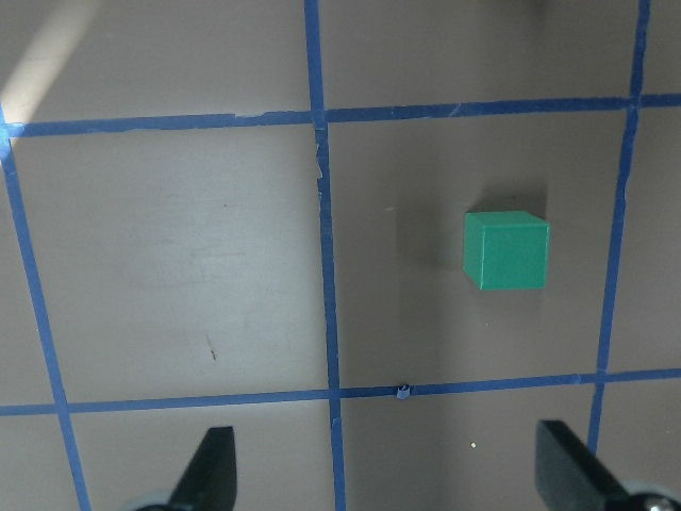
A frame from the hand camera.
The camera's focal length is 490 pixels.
Counting only the direction the gripper points, the green block is ahead of the jaw tips by 20.9 centimeters.
Lining up the fingers on the green block means moving them 10.7 centimeters right and 4.7 centimeters up.
